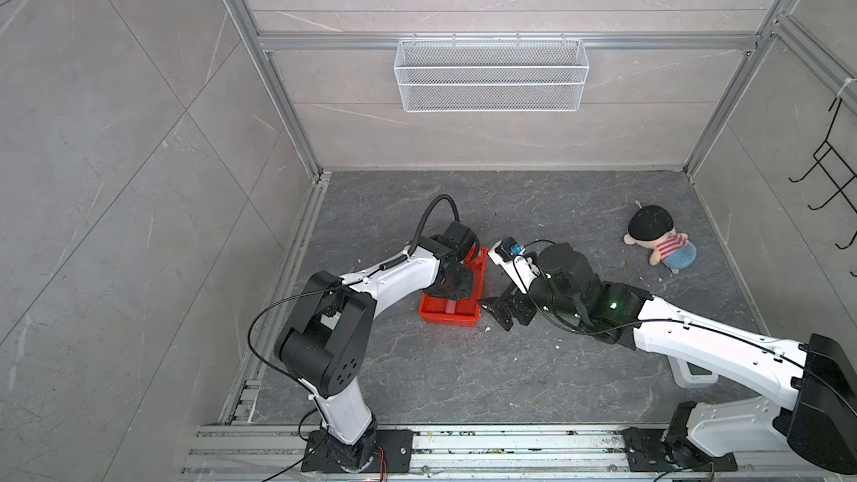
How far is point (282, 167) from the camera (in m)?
1.09
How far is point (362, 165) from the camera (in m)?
1.26
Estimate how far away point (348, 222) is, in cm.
110.6
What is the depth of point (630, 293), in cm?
56.9
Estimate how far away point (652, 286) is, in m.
0.99
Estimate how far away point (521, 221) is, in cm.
110.5
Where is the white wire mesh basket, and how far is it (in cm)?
(557, 82), 90.0 cm
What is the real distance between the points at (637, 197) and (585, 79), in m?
0.45
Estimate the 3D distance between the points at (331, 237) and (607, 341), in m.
0.79
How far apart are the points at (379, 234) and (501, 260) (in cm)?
52.8
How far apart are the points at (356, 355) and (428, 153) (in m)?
0.82
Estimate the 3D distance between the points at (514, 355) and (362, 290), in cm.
48.2
